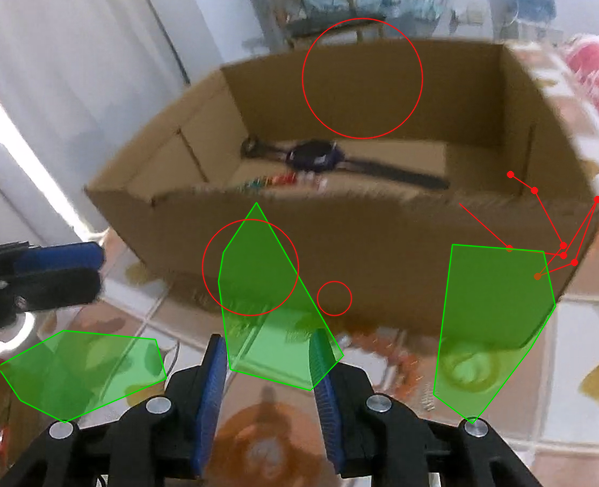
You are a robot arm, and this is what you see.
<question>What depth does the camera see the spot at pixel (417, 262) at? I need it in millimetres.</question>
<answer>Measured from the camera, the spot at pixel (417, 262) is 135 millimeters away.</answer>
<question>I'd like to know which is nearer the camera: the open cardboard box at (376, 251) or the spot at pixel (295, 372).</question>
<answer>Comparing the open cardboard box at (376, 251) with the spot at pixel (295, 372), the nearer to the camera is the open cardboard box at (376, 251).</answer>
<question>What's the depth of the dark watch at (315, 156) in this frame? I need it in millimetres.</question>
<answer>Judging by eye, the dark watch at (315, 156) is 309 millimeters from the camera.</answer>
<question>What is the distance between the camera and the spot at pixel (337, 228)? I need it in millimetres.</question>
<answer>In camera coordinates, the spot at pixel (337, 228) has a depth of 136 millimeters.</answer>
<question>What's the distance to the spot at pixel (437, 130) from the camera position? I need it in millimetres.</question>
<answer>The estimated depth of the spot at pixel (437, 130) from the camera is 293 millimeters.</answer>
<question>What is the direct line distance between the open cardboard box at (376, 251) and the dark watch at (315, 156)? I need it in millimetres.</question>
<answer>Straight-line distance, the open cardboard box at (376, 251) to the dark watch at (315, 156): 191 millimeters.</answer>
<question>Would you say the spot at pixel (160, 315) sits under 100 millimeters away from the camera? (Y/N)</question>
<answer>N.</answer>
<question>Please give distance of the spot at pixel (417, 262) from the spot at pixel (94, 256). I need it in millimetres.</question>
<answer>From the spot at pixel (417, 262) to the spot at pixel (94, 256) it is 175 millimeters.</answer>
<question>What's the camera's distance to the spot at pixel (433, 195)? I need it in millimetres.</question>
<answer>From the viewpoint of this photo, the spot at pixel (433, 195) is 108 millimeters away.</answer>
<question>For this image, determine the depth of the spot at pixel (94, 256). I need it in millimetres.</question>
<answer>The photo places the spot at pixel (94, 256) at a depth of 169 millimeters.</answer>
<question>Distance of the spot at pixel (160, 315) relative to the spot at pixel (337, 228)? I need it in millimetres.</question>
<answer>The direct distance between the spot at pixel (337, 228) and the spot at pixel (160, 315) works out to 182 millimeters.</answer>
